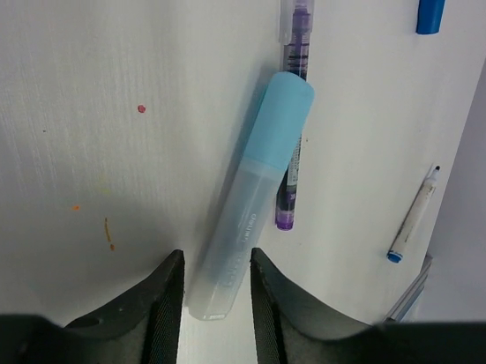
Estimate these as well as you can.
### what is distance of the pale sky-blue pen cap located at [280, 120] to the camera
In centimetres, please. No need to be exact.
15 centimetres.

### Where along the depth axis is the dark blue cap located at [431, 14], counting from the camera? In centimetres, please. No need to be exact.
25 centimetres.

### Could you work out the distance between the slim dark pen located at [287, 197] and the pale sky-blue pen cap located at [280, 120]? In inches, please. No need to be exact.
2 inches.

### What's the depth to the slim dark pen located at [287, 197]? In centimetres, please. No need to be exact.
19 centimetres.

